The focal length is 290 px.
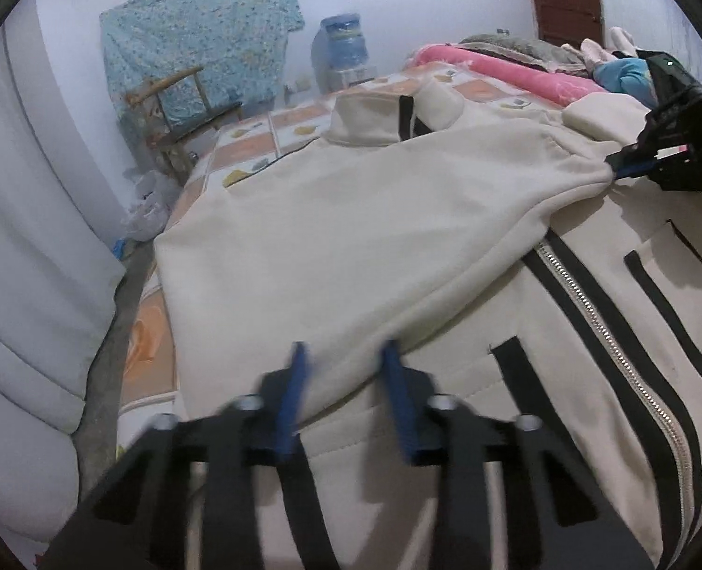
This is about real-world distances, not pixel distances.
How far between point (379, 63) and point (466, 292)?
2.07 meters

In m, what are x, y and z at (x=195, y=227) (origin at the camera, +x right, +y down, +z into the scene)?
(-0.125, -0.046, 0.204)

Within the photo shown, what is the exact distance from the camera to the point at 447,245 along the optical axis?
0.505 feet

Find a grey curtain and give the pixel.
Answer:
[26,263]

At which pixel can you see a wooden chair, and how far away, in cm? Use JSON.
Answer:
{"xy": [180, 104], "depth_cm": 134.6}

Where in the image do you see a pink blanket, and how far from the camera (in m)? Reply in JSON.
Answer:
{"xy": [508, 71], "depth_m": 0.399}

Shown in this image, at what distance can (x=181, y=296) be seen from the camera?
0.524 ft

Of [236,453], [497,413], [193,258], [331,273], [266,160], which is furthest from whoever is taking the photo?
[266,160]

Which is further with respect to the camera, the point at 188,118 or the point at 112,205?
the point at 188,118

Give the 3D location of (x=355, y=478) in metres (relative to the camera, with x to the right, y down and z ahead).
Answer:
(0.002, 0.077, 0.096)

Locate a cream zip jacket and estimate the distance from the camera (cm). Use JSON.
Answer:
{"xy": [469, 369], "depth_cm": 11.6}

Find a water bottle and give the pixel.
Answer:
(342, 43)

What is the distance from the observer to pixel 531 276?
139 mm

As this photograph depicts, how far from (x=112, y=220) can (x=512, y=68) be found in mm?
1874

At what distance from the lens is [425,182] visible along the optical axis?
199 millimetres

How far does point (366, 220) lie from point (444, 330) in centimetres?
9.0

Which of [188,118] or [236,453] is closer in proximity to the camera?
[236,453]

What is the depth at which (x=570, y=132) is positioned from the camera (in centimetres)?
23.3

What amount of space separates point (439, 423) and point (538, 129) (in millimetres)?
295

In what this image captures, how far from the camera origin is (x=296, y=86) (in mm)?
1604

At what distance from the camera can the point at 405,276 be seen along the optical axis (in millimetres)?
147

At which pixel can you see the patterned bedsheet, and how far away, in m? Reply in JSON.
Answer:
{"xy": [250, 141], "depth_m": 0.380}

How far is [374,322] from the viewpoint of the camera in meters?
0.13
